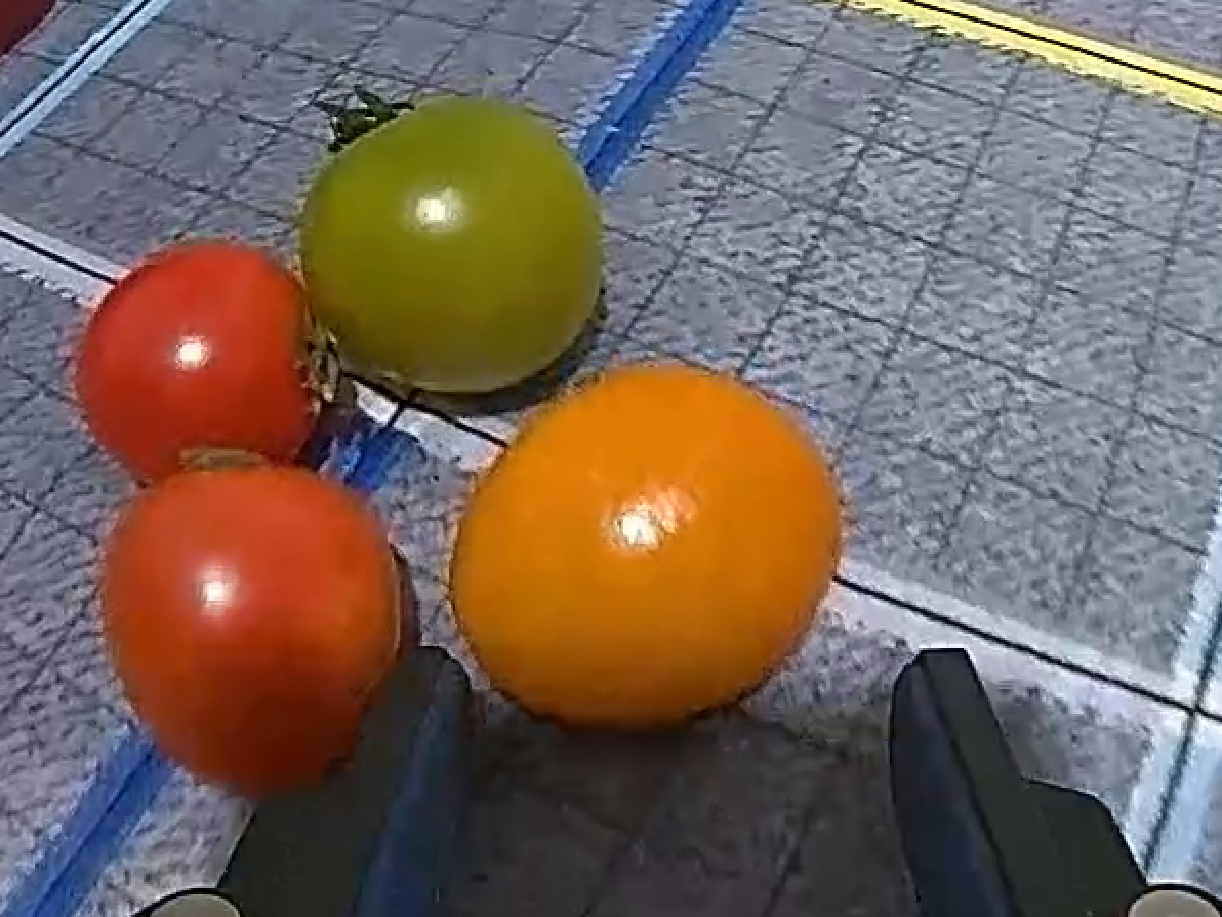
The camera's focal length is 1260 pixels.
Would the claim 'the orange located at 657,536 sits to the left of the green tomato located at 452,238 from the camera's view' be accurate?
a: yes b: no
b
If something were placed exactly halfway between the orange located at 657,536 and the green tomato located at 452,238, would it appear to the left of the orange located at 657,536?
a: no b: yes
b
